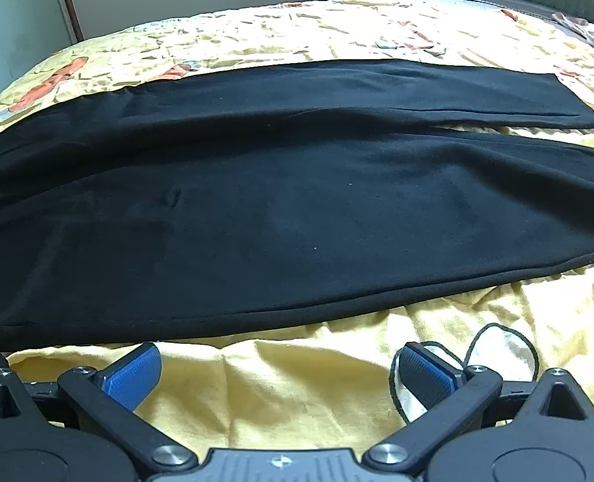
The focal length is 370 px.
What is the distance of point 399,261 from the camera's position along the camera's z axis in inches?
7.77

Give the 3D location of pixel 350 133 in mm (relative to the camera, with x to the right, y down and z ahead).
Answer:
(41, -82, 272)

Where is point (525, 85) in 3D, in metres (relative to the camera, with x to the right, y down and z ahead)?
(0.268, -0.185, 0.342)

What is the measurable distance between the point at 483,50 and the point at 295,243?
17.33 inches

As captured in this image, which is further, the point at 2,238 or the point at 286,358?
the point at 2,238

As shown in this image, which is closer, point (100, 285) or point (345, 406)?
point (345, 406)

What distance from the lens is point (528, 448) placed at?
0.046m

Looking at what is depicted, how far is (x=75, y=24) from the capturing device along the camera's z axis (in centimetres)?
120.6

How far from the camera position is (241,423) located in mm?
152

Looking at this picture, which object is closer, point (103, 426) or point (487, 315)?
point (103, 426)

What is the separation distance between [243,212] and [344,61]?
25.5cm

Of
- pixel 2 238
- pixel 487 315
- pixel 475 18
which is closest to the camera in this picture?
pixel 487 315

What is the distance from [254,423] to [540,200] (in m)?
0.231

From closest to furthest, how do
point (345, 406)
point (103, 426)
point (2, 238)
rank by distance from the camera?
point (103, 426) < point (345, 406) < point (2, 238)

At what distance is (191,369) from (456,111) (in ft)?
0.960

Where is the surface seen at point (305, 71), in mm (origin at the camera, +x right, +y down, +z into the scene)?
(10, -179, 358)

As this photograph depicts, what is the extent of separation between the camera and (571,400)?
63 millimetres

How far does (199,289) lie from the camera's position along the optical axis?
7.34 inches

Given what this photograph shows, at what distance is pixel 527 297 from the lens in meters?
0.178

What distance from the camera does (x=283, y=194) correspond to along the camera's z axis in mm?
227

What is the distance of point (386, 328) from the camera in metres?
0.175

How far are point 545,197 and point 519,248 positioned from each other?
5.6 centimetres

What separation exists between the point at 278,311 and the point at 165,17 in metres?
1.586
